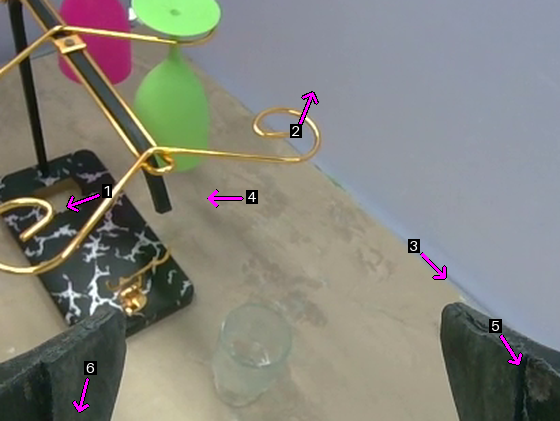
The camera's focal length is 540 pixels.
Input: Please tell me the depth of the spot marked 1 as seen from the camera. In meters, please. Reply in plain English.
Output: In camera coordinates, the spot marked 1 has a depth of 0.66 metres.
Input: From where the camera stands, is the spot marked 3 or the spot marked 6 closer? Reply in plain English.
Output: In the depth comparison of the spot marked 3 and the spot marked 6, the closer one is the spot marked 6.
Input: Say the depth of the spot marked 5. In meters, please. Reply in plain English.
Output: Looking through the camera, the spot marked 5 is about 0.10 metres away.
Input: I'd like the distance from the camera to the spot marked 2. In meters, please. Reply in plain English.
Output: The spot marked 2 lies at roughly 0.78 metres from the camera.
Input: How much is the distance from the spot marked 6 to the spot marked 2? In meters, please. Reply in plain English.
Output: The actual distance between the spot marked 6 and the spot marked 2 is close to 0.70 metres.
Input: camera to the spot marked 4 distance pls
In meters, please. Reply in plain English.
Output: From the look of it, the spot marked 4 is 0.73 metres from the camera.
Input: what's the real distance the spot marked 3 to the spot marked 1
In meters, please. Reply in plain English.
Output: Measured in 3D, the distance from the spot marked 3 to the spot marked 1 is 0.50 metres.
